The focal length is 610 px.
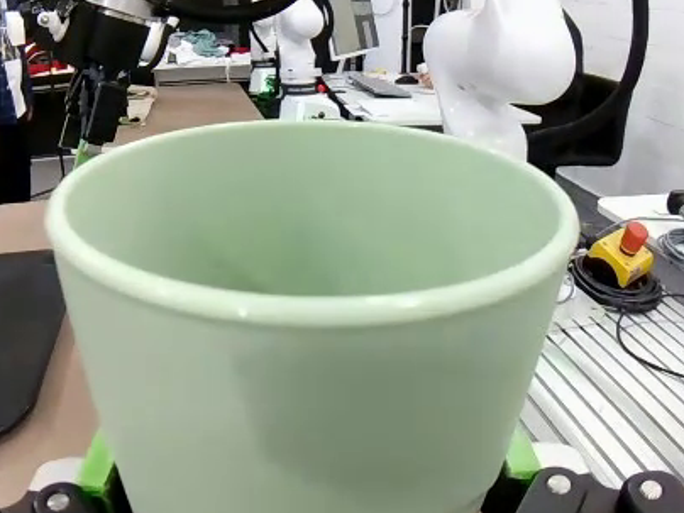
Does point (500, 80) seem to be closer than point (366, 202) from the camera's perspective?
No

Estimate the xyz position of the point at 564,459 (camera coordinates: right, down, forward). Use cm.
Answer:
(4.2, 3.8, 10.7)

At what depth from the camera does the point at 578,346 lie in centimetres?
75.7

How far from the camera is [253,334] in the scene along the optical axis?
6.2 centimetres

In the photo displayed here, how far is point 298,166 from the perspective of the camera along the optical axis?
13.2cm

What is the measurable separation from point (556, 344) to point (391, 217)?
2.280 ft

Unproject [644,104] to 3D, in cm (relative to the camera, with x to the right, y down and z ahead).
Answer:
(152.7, -74.5, 276.1)

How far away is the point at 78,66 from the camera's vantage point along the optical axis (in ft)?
1.818

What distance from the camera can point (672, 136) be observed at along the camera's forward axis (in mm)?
2581

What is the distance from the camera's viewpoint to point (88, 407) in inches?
16.70

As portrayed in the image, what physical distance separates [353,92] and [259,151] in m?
2.237

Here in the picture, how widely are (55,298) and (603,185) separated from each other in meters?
3.225

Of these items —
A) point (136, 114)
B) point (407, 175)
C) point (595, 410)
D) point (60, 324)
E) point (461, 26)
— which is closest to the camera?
point (407, 175)

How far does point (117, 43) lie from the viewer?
55.5 cm

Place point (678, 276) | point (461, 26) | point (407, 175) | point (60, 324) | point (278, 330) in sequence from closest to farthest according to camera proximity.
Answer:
point (278, 330), point (407, 175), point (60, 324), point (461, 26), point (678, 276)

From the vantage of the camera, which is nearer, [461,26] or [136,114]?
[461,26]

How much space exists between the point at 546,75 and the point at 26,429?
62.3cm

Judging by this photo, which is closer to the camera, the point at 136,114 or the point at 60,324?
the point at 60,324

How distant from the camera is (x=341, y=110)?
1930mm

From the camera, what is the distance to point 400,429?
2.82 inches

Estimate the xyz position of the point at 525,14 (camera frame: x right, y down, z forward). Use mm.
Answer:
(214, -275, 646)

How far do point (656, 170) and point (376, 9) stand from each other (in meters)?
1.687

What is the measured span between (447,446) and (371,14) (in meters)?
3.041
